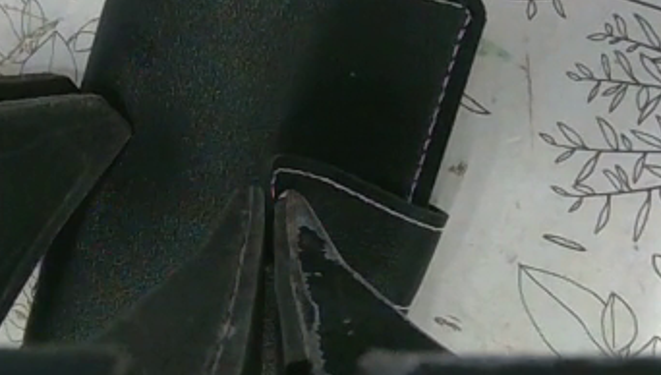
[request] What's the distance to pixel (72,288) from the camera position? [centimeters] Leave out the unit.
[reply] 18.1
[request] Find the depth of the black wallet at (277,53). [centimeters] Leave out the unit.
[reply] 16.1
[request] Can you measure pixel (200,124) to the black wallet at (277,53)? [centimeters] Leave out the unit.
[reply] 2.2
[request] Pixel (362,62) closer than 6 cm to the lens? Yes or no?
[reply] No
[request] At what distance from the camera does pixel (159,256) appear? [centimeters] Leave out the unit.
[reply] 17.3
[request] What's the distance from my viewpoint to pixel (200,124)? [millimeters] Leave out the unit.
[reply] 167
